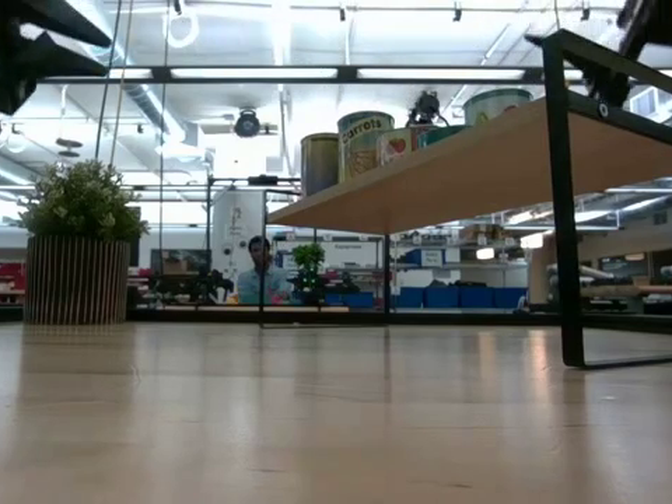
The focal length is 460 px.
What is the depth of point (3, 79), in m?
0.437
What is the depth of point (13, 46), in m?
0.405
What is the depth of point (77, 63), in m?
0.414
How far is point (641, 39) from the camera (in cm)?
39.0
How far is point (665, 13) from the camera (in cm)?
36.5
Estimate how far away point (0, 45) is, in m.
0.399
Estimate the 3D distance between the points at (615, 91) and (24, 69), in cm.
51.6
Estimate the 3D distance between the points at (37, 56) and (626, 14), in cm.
55.2
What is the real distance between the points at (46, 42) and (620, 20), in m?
0.546
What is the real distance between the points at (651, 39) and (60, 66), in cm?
50.9
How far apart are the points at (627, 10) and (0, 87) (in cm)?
59.4
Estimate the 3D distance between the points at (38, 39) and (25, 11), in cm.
6.2
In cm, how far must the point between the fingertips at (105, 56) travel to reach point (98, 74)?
1.8
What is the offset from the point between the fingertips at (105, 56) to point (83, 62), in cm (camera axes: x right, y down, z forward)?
-2.3, 0.2, 0.7
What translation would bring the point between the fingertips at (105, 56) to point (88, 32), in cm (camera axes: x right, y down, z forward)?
-0.4, -1.0, -2.5
